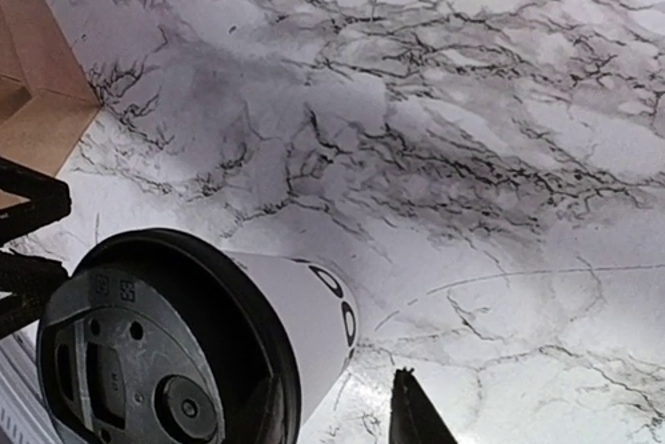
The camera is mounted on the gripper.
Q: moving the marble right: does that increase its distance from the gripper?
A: Yep
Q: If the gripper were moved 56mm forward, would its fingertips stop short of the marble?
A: Yep
